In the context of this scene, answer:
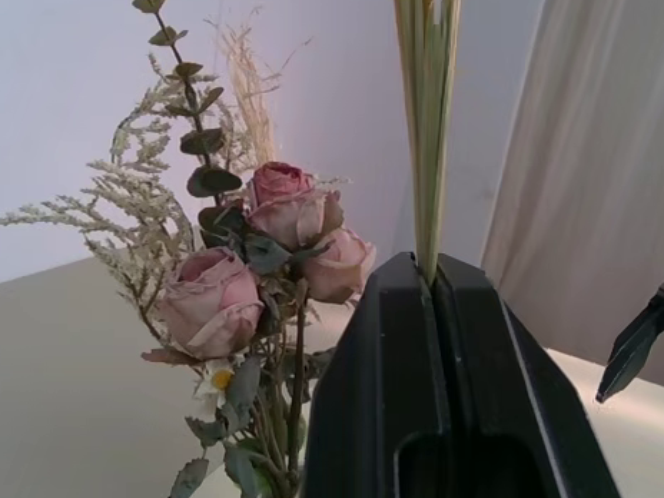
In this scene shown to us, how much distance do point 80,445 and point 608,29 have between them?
1.33 meters

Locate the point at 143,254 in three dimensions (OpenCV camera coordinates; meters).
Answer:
(-0.076, 0.002, 0.232)

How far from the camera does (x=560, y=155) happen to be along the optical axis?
1382mm

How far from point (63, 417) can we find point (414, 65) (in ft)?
1.61

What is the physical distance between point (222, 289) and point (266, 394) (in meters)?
0.07

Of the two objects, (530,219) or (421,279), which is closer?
(421,279)

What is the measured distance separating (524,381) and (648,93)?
141.8cm

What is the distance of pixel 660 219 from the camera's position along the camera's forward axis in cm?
129.9

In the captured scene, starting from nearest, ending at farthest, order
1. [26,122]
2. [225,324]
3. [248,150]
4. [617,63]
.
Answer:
1. [225,324]
2. [248,150]
3. [26,122]
4. [617,63]

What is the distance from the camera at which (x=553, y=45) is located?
4.316 ft

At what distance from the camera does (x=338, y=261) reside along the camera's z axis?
0.794 feet

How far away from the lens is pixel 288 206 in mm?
218

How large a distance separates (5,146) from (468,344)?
69.2 cm

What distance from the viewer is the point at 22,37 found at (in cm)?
61.7

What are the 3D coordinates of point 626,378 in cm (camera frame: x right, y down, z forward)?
(15.0, 6.6, 27.8)

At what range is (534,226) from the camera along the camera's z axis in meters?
1.47

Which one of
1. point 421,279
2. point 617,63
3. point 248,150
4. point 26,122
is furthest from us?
point 617,63

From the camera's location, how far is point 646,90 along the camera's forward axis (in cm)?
123.7

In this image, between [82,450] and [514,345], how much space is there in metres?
0.45

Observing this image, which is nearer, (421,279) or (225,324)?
(421,279)

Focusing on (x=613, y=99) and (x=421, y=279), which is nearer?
(x=421, y=279)

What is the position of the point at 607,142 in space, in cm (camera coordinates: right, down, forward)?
(66.8, -25.9, 131.3)

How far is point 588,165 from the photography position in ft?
4.44
